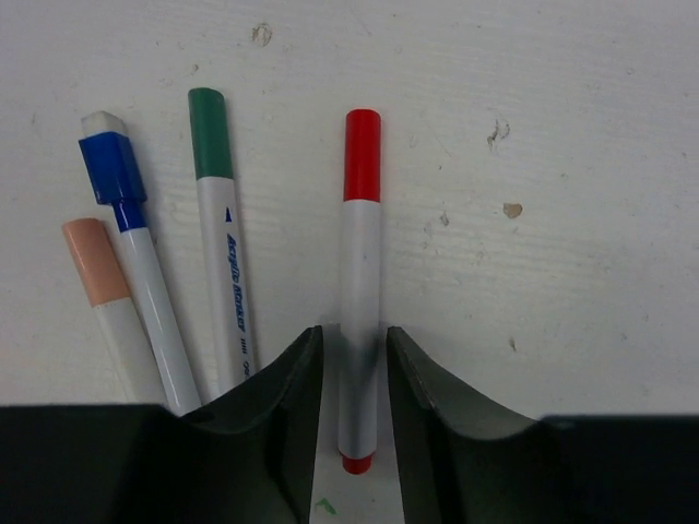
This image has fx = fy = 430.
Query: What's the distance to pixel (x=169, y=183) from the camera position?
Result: 6.0 inches
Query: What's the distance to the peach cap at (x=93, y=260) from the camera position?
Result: 5.7 inches
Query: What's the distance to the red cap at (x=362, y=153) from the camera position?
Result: 5.6 inches
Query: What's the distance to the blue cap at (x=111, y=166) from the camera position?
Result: 5.5 inches
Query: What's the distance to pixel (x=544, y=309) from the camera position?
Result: 6.0 inches
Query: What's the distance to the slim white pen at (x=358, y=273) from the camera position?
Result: 5.9 inches
